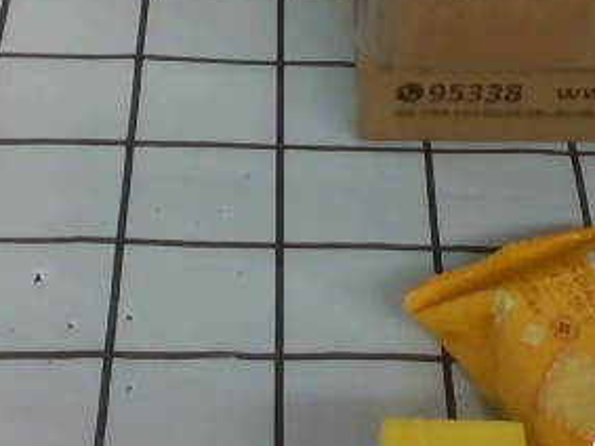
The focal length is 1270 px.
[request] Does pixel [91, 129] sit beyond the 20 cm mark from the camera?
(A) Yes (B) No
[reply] (A)
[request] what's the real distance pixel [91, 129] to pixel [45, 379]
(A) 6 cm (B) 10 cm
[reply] (B)
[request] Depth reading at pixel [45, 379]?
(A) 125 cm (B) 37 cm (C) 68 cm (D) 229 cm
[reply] (B)
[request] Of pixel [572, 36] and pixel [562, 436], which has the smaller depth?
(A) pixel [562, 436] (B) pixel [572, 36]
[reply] (A)
